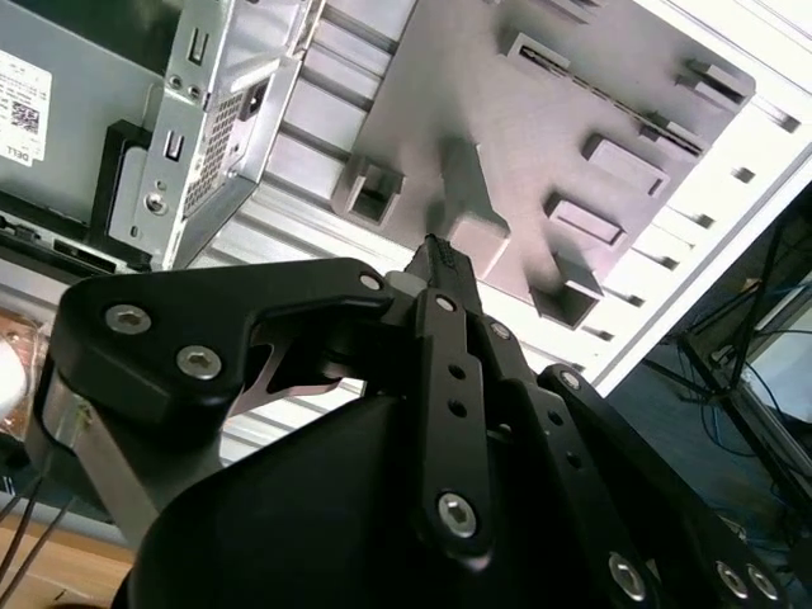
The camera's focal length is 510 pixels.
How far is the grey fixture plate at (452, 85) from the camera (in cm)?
35.6
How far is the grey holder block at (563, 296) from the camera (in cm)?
39.0
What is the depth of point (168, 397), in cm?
6.9
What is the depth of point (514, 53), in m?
0.292
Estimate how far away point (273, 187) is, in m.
0.372
